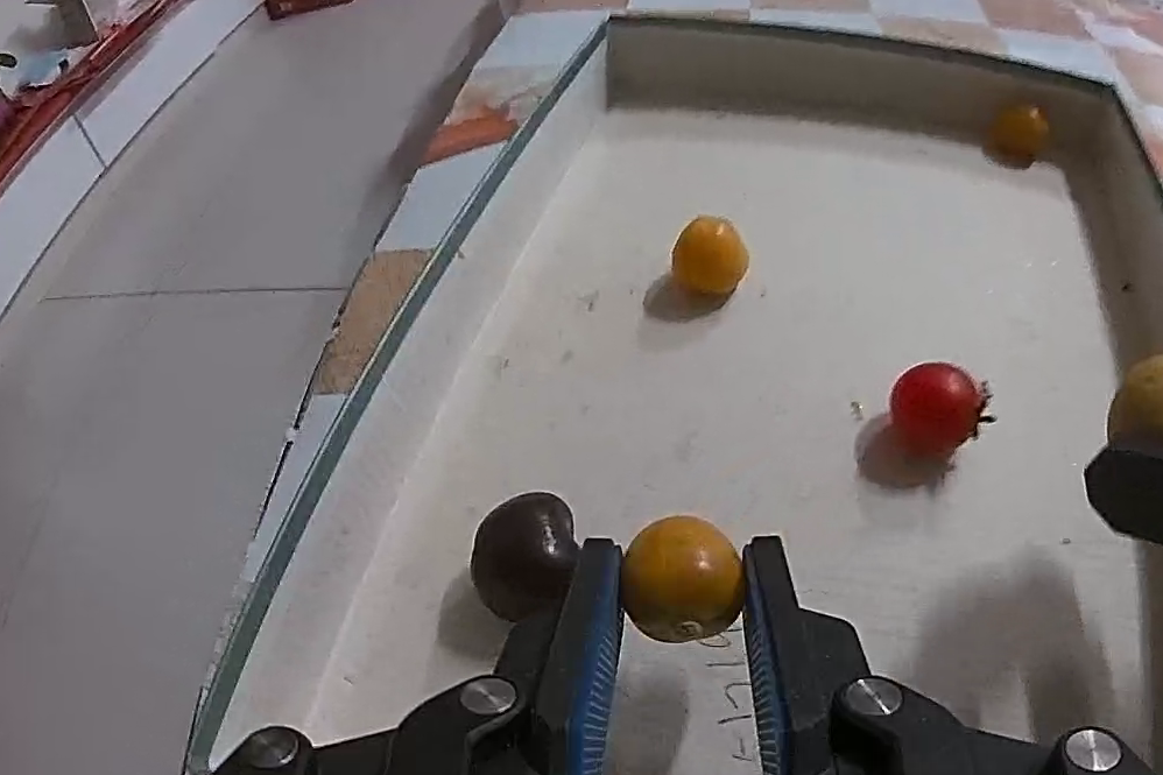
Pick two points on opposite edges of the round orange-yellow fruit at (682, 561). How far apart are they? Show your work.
True size ≈ 2.1 cm
Edges: (682, 515), (682, 641)
Size in the image = 641 − 515 = 126 px
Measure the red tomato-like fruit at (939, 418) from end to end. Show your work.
True size ≈ 2.1 cm
Edges: (939, 363), (939, 452)
Size in the image = 452 − 363 = 89 px
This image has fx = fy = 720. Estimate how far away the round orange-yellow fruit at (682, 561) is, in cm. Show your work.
Depth = focal length × true size ÷ size in the image = 720 × 2.1 ÷ 126 = 12.0 cm
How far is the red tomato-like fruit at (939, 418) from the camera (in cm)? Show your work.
Depth = focal length × true size ÷ size in the image = 720 × 2.1 ÷ 89 = 17.0 cm
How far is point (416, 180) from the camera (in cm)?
26.4
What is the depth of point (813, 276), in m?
0.215
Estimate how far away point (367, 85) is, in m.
1.447
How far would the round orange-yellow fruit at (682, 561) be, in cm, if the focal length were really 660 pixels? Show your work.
Depth = focal length × true size ÷ size in the image = 660 × 2.1 ÷ 126 = 11.0 cm
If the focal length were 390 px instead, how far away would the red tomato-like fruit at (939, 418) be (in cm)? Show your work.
Depth = focal length × true size ÷ size in the image = 390 × 2.1 ÷ 89 = 9.2 cm
